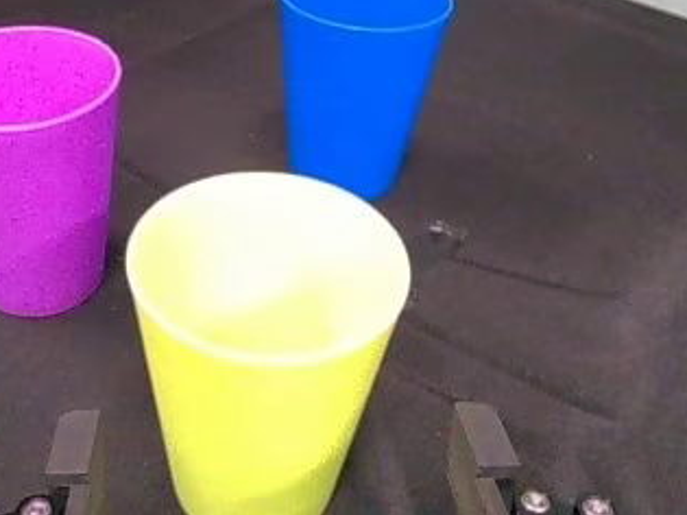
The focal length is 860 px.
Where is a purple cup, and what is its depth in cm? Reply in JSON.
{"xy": [11, 103], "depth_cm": 29.4}
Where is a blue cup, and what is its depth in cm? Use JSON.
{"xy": [356, 132], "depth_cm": 31.9}
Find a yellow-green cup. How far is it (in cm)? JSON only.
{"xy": [269, 280], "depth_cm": 22.7}
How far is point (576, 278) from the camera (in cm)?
31.3
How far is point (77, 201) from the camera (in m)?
0.26
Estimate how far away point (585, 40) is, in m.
0.47
